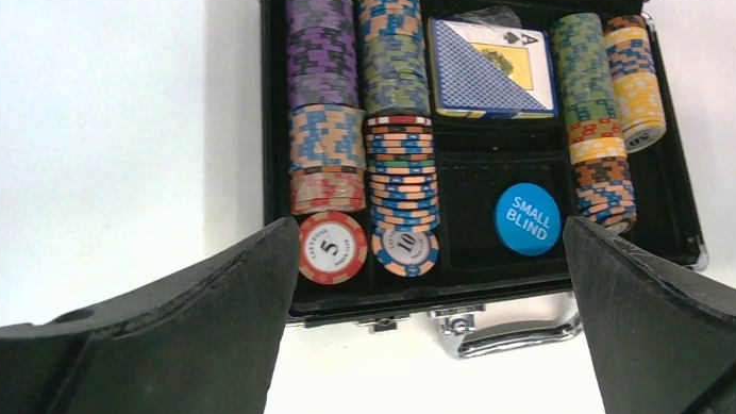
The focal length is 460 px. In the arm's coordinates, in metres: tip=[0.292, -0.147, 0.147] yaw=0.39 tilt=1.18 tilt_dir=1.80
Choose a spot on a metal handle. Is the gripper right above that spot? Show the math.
Metal handle: at (467, 344)
Spot straight below the gripper: (358, 256)
Error right in the picture: about 0.075 m
Error up in the picture: about -0.050 m
Picture right, in the arm's axes = (cos(yaw), sin(yaw)) = (cos(0.39), sin(0.39)) = (0.925, 0.380)
Picture up, in the arm's axes = (-sin(yaw), cos(yaw)) = (-0.380, 0.925)
Move = error right * picture right + error up * picture up = 0.075 * (0.925, 0.380) + (-0.050) * (-0.380, 0.925) = (0.088, -0.018) m
New position = tip + move = (0.292, -0.147) + (0.088, -0.018) = (0.380, -0.165) m
Length of the move = sqrt(0.088^2 + (-0.018)^2) = 0.090 m
Lined up (within 0.02 m)? 0.090 >= 0.02, so no
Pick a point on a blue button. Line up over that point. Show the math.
Blue button: at (527, 214)
Spot straight below the gripper: (358, 256)
Error right in the picture: about 0.115 m
Error up in the picture: about 0.033 m
Picture right, in the arm's axes = (cos(yaw), sin(yaw)) = (cos(0.39), sin(0.39)) = (0.925, 0.380)
Picture up, in the arm's axes = (-sin(yaw), cos(yaw)) = (-0.380, 0.925)
Move = error right * picture right + error up * picture up = 0.115 * (0.925, 0.380) + 0.033 * (-0.380, 0.925) = (0.094, 0.074) m
New position = tip + move = (0.292, -0.147) + (0.094, 0.074) = (0.386, -0.073) m
Length of the move = sqrt(0.094^2 + 0.074^2) = 0.120 m
Already lined up (within 0.02 m)? 0.120 >= 0.02, so no
